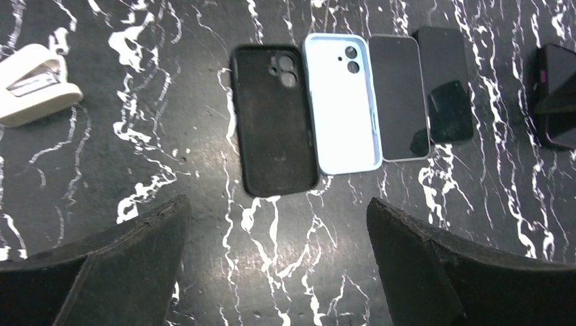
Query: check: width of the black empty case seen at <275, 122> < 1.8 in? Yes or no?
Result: no
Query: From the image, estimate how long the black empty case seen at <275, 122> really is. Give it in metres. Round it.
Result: 0.15
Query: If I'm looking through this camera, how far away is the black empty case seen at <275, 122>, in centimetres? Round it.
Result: 30
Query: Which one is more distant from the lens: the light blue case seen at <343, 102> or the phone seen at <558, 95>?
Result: phone
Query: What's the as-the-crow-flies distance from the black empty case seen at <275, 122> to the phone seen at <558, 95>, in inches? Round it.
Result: 15
